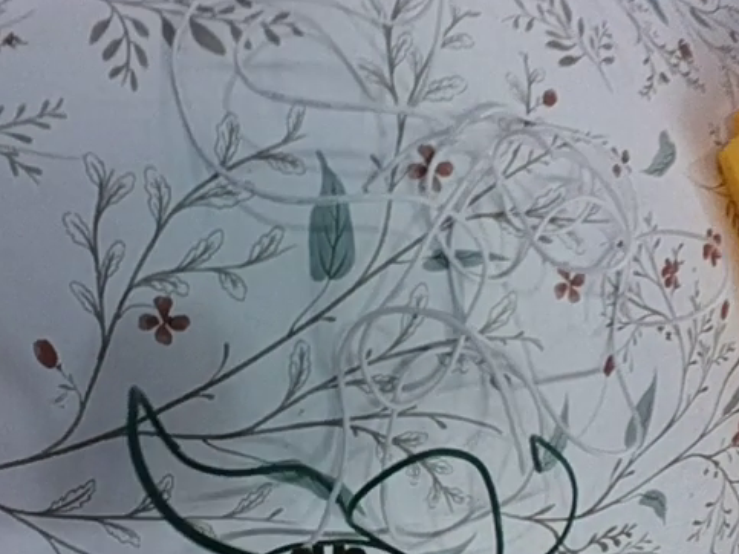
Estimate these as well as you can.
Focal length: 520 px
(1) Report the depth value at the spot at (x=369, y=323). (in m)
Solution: I'd estimate 0.144 m.
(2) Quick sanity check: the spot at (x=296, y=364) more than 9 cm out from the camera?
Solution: yes
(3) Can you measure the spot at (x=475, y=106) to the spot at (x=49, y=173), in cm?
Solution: It's about 12.7 cm.
